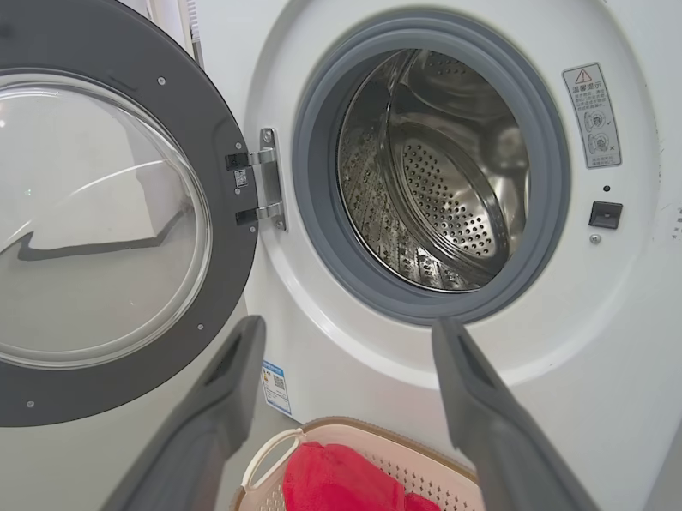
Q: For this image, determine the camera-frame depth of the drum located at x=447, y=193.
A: about 84.4 cm
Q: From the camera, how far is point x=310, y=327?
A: about 63.2 cm
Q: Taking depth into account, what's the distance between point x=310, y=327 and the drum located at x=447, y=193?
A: about 40.3 cm
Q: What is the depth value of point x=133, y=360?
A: about 50.5 cm
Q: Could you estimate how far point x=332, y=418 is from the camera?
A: about 59.8 cm
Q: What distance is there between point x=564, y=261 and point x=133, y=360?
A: about 49.3 cm
